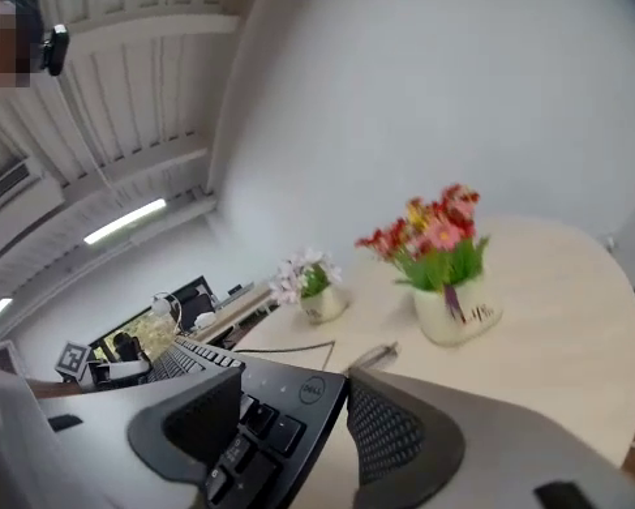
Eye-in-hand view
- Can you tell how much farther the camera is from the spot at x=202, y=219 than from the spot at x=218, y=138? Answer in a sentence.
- I'd say 5.6 ft.
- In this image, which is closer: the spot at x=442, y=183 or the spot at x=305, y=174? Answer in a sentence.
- The spot at x=442, y=183 is closer to the camera.
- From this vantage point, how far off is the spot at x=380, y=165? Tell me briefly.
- Around 3.7 ft.
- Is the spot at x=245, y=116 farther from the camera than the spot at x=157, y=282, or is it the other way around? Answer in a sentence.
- The spot at x=157, y=282 lies farther out.
